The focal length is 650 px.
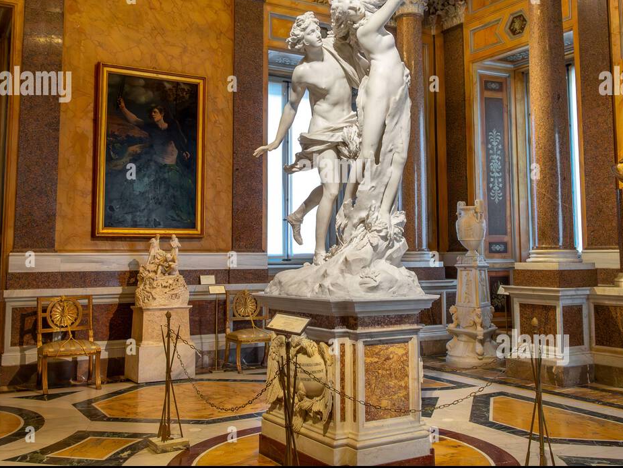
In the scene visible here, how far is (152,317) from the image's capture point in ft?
25.6

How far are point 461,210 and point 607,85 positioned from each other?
8.29 ft

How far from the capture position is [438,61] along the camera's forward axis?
11.1 m

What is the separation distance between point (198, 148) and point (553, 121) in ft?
15.3

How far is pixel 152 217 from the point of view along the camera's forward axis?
340 inches

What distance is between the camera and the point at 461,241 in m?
8.92

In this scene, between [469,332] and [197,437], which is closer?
[197,437]

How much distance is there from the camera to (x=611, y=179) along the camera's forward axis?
829 cm

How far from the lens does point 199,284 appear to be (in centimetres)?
882

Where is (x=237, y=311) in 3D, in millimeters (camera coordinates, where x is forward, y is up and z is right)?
(8731, -1028, -988)

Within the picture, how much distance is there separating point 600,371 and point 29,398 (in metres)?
6.25

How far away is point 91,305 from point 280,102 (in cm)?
537

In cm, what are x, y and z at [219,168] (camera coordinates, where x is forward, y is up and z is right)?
(917, 93, -130)

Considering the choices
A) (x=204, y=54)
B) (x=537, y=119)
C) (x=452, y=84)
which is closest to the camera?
(x=537, y=119)

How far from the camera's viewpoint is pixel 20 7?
7922mm

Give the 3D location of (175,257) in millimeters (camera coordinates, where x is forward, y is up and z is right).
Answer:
(8063, -292, -1679)

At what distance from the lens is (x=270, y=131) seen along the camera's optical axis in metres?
11.2

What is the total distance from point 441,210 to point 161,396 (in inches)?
239

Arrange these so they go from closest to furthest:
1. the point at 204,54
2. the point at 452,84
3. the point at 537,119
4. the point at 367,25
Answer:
the point at 367,25 < the point at 537,119 < the point at 204,54 < the point at 452,84

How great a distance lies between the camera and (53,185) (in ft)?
26.4

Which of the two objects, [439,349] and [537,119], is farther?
[439,349]

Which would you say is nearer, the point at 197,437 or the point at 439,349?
the point at 197,437

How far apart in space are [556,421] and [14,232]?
6.29 m
